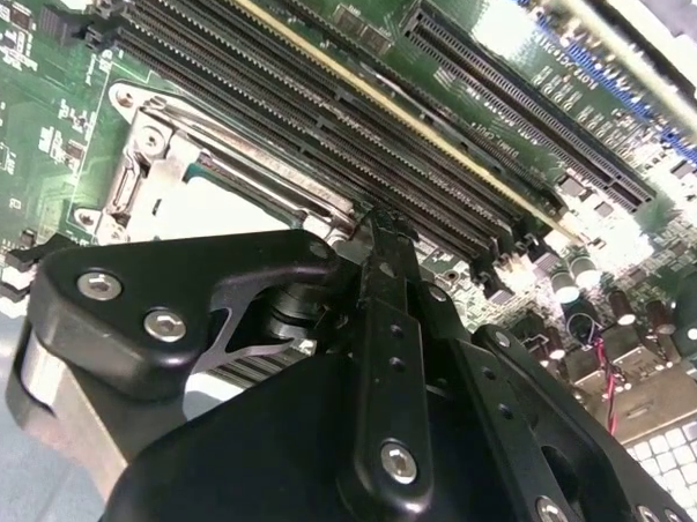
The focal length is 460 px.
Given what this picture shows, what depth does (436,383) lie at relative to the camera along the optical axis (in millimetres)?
97

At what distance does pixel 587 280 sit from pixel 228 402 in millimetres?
135

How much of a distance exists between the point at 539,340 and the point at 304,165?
0.111 metres

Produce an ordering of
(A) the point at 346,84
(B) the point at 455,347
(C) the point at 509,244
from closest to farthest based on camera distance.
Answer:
(B) the point at 455,347
(A) the point at 346,84
(C) the point at 509,244

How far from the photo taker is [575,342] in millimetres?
186

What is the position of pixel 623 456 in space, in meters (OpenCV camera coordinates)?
(0.054, 0.038, 0.089)

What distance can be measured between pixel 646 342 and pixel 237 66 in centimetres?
17.0

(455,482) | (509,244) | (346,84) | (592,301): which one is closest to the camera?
(455,482)

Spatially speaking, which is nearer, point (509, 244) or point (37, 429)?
point (37, 429)

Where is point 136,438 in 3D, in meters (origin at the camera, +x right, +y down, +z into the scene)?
(-0.029, 0.025, 0.063)

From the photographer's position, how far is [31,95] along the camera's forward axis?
0.143 m

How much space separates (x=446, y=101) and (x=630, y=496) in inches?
4.11

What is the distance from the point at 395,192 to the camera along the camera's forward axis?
0.152 meters

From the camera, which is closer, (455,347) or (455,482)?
(455,482)

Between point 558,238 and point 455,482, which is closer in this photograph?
point 455,482

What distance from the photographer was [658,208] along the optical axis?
147 millimetres

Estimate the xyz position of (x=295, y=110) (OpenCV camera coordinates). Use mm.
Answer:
(-16, -44, 135)

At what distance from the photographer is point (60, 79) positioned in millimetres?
139

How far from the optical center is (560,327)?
18.4 centimetres

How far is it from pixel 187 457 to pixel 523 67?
0.123m

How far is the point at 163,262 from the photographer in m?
0.081

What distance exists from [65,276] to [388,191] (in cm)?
10.3

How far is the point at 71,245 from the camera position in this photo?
0.179m
